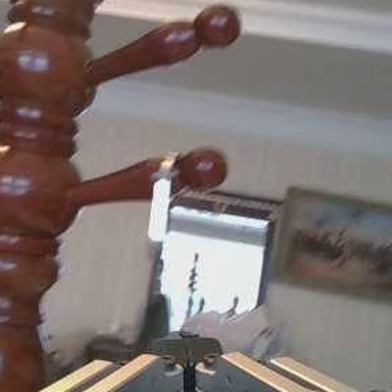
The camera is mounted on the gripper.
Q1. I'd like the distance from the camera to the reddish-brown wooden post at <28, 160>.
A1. 0.38 metres

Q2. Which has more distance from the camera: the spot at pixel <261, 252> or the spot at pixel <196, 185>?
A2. The spot at pixel <261, 252>

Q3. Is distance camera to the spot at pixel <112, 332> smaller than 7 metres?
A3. Yep

